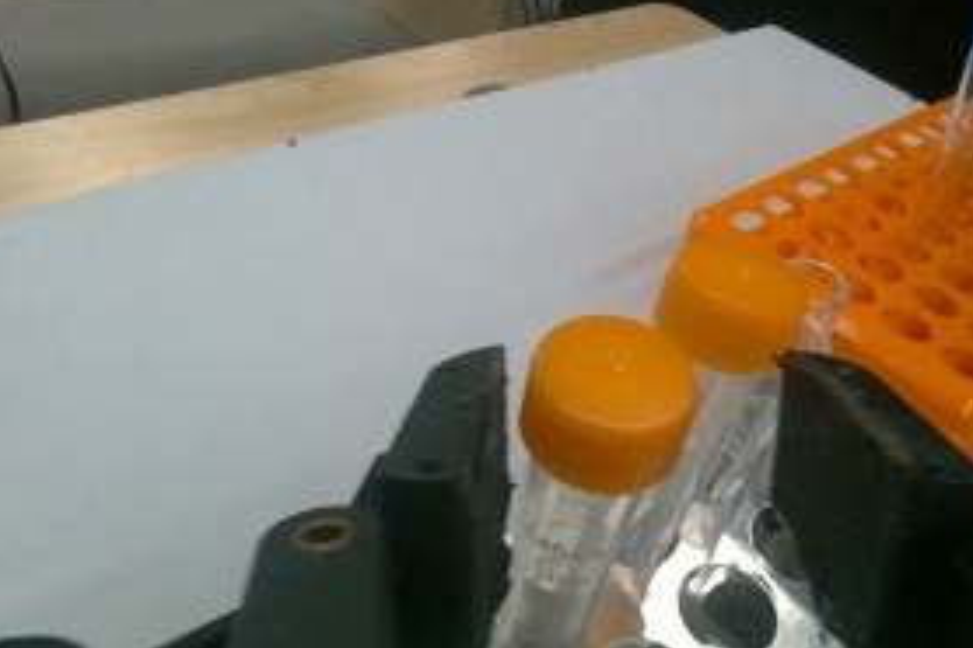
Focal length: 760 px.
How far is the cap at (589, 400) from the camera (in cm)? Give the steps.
Real size ~ 1.9 cm
Opposite edges: (526, 384), (689, 425)
Apparent size = sqrt((689 - 526)**2 + (425 - 384)**2) = 168 px
Depth = focal length * real size / apparent size = 760 * 1.9 / 168 = 8.6 cm
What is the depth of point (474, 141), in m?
0.381
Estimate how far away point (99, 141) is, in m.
0.365
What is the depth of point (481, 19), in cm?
182.5
